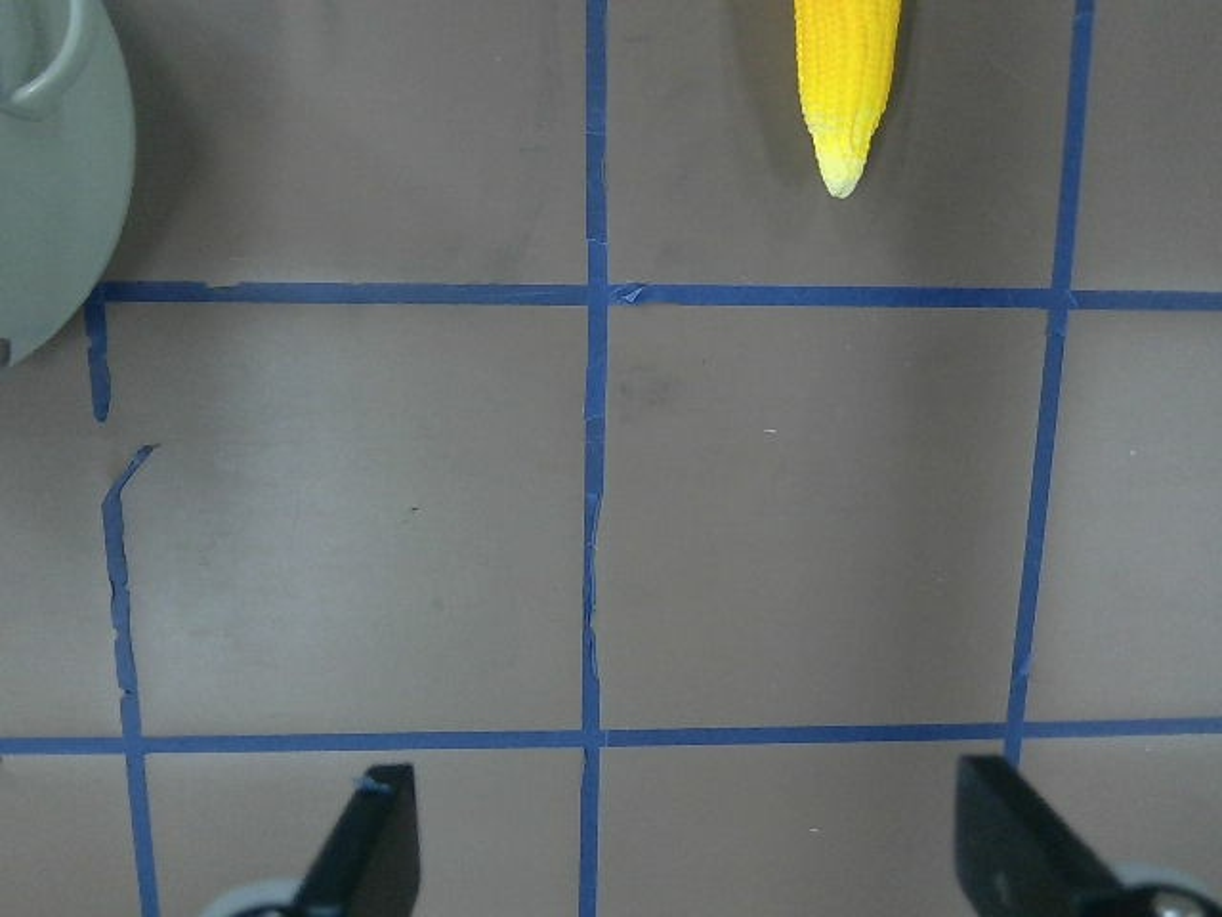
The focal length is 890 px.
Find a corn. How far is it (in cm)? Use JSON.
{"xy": [846, 37], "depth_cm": 38.7}
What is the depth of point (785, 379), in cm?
45.4
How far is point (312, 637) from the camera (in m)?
0.466
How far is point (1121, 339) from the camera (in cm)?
45.9
